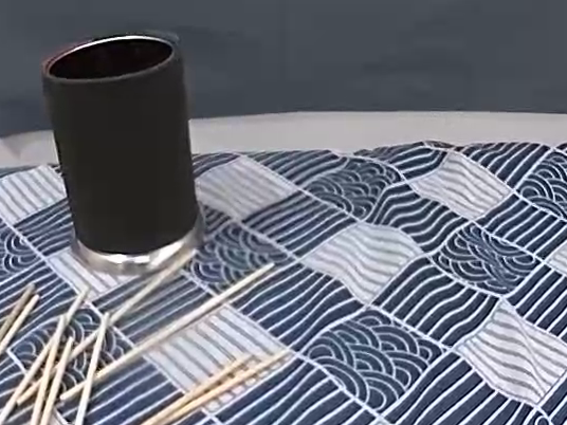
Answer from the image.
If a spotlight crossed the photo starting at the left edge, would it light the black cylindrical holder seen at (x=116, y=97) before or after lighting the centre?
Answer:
Before
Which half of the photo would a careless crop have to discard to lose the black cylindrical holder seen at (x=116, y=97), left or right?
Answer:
Left
